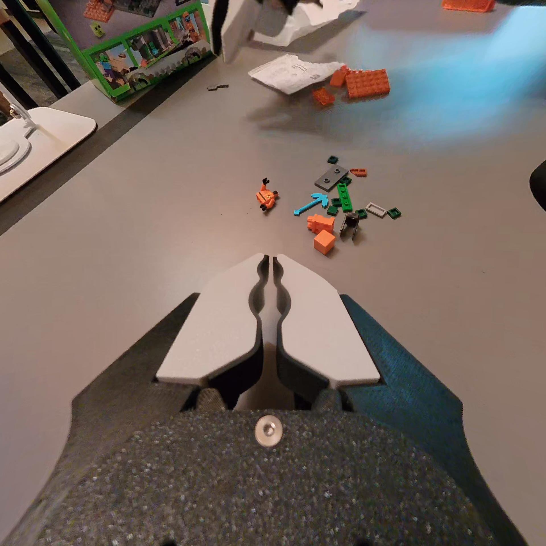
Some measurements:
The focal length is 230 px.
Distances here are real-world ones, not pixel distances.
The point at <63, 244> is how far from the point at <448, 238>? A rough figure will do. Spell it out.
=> Thirty-four centimetres.
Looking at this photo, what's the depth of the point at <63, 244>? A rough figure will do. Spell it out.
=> Twenty-two centimetres.
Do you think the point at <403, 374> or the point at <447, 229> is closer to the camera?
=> The point at <403, 374>.
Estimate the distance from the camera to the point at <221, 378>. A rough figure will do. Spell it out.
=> Six centimetres.
